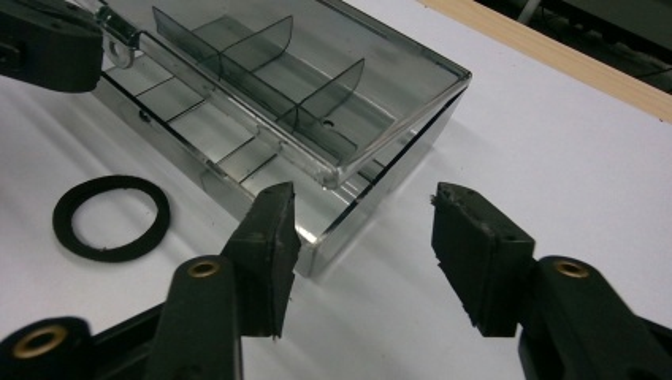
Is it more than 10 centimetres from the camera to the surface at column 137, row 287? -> yes
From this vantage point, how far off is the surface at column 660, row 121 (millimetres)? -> 252 millimetres
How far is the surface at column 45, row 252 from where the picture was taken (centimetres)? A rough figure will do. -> 15 centimetres
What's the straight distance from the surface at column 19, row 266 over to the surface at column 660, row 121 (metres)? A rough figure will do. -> 0.39 metres
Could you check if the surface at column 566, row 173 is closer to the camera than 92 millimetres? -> no
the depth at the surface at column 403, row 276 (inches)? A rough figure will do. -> 6 inches
